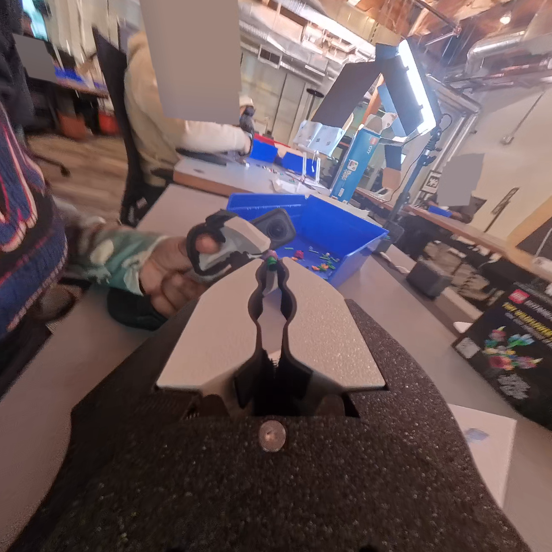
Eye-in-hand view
<question>How far is the point at (114, 361) away from the point at (319, 146), in centimetres?</question>
<answer>127.7</answer>
<question>Of the point at (125, 329) and the point at (330, 7), which lies nearer to the camera?</question>
<answer>point at (125, 329)</answer>
<question>Let me know the depth of the point at (117, 14). In centimetres, please.</question>
<answer>444.2</answer>
<question>How far is the point at (114, 361) from where the picture was taken, in centimetres?</question>
<answer>20.0</answer>
<question>distance from camera to the point at (532, 139), in centimetres?</question>
<answer>368.7</answer>
<question>Tell me the distance from the viewpoint to the point at (547, 226). In centimetres, please.</question>
<answer>38.4</answer>
<question>The point at (319, 146) is less than 60 cm from camera, true? Write 1 for yes and 0 for no.</question>
<answer>0</answer>
